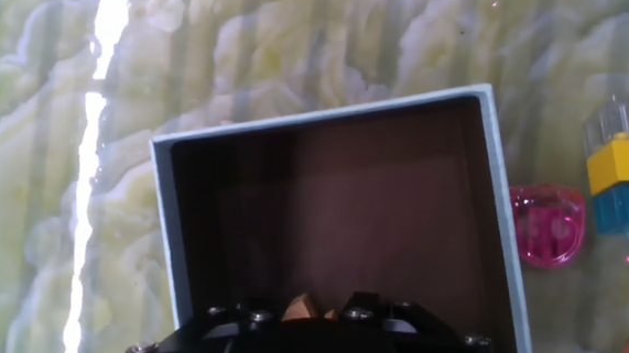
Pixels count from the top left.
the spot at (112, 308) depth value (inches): 11.8
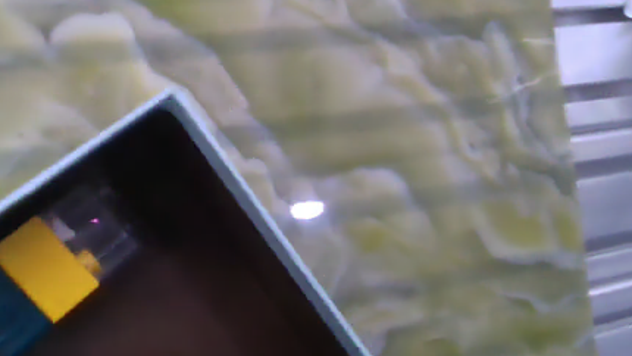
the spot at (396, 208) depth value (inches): 12.0
